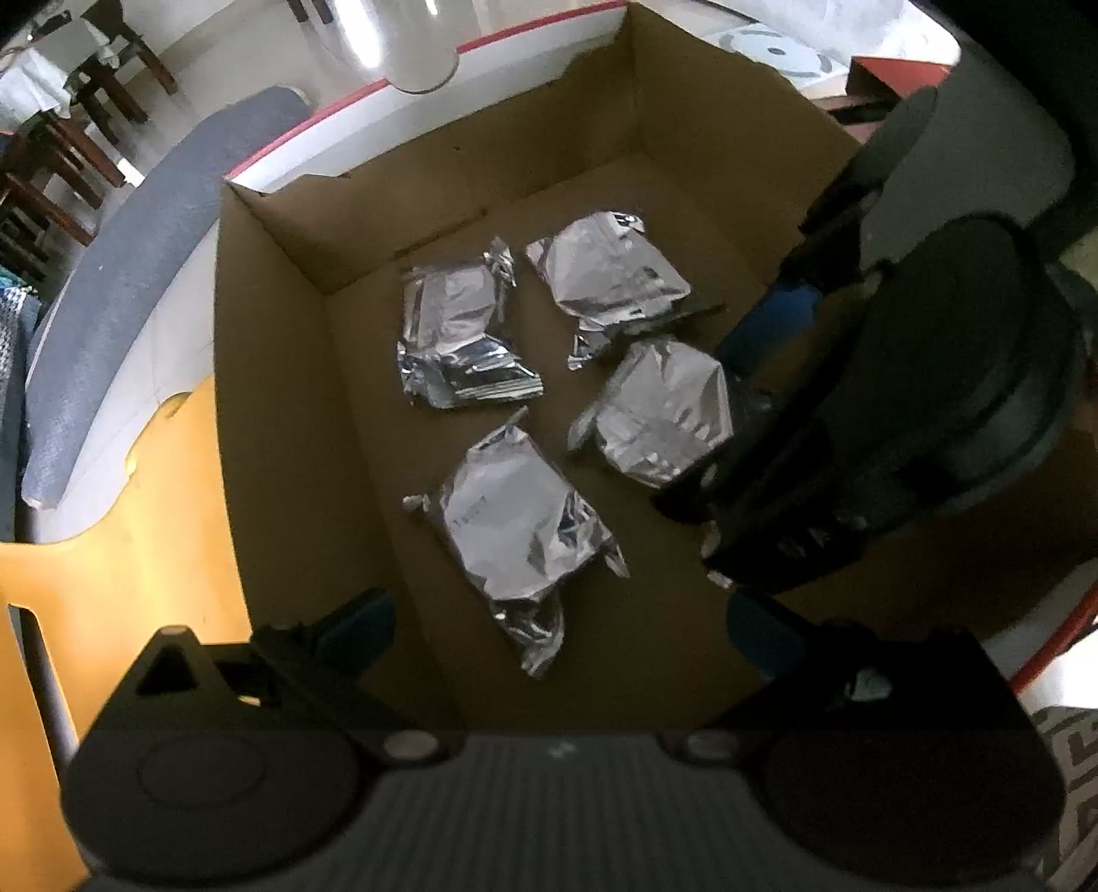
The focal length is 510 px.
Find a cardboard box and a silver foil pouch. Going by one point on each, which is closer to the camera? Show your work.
Cardboard box: at (661, 125), depth ≈ 23.7 cm
Silver foil pouch: at (661, 413), depth ≈ 19.8 cm
Comparison: 19.8 < 23.7
Closer to the camera: silver foil pouch
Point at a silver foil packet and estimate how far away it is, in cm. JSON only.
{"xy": [455, 357], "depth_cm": 22.8}
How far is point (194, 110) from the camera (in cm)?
111.2
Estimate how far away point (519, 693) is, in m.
0.197
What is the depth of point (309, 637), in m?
0.102
